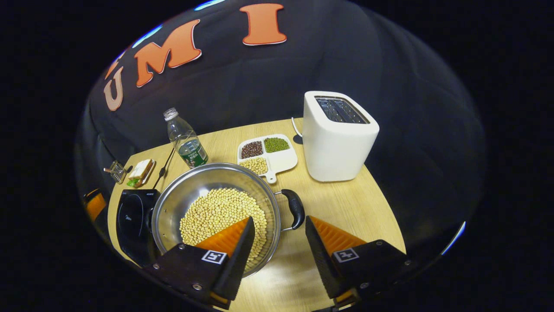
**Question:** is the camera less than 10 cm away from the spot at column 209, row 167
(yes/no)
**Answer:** No

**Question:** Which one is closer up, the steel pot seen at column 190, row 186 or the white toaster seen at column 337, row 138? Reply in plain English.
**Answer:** Between the steel pot seen at column 190, row 186 and the white toaster seen at column 337, row 138, the one more in the foreground is the white toaster.

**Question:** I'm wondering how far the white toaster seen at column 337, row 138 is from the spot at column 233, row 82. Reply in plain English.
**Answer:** The vector from the spot at column 233, row 82 to the white toaster seen at column 337, row 138 has a length of 49.1 cm.

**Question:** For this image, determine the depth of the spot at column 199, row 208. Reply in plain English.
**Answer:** The spot at column 199, row 208 lies at roughly 27.0 cm from the camera.

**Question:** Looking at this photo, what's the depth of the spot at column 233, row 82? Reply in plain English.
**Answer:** The spot at column 233, row 82 is at a depth of 46.5 cm.

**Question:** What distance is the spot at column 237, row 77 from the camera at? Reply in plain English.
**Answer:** The spot at column 237, row 77 lies at roughly 44.9 cm from the camera.

